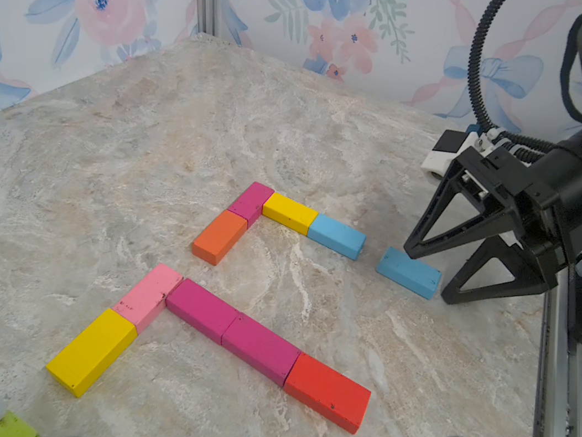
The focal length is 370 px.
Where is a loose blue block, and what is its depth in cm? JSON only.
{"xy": [404, 269], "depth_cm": 37.1}
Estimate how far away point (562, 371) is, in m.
0.326
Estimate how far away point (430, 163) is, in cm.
37.6
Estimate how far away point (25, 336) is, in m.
0.304
